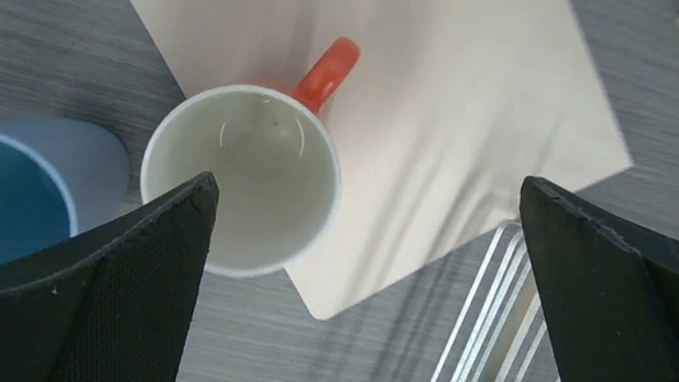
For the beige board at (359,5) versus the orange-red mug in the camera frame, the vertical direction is up.
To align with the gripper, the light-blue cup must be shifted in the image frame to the right.
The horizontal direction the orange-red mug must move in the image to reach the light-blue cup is left.
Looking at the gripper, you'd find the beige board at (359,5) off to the left in this shot.
